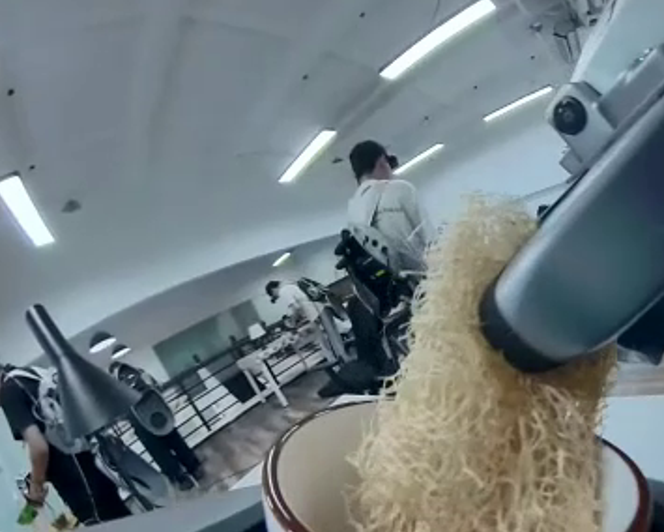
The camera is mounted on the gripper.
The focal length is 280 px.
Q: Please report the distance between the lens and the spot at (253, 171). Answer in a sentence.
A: The scene depth at the spot at (253, 171) is 5.14 metres.
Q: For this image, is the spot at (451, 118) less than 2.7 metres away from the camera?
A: No.
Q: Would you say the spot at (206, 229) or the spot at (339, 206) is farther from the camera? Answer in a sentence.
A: When the spot at (206, 229) and the spot at (339, 206) are compared by camera distance, the farther is the spot at (339, 206).
